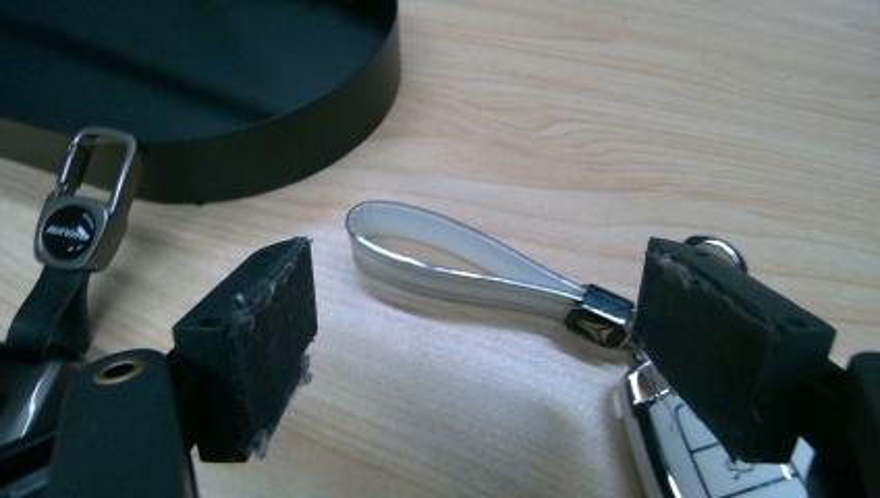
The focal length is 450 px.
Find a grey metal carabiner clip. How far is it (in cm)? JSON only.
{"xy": [81, 225], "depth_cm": 12.5}
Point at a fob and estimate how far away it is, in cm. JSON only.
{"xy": [685, 465], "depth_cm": 10.4}
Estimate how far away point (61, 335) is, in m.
0.12
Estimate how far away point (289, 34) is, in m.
0.22
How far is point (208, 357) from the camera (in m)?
0.06
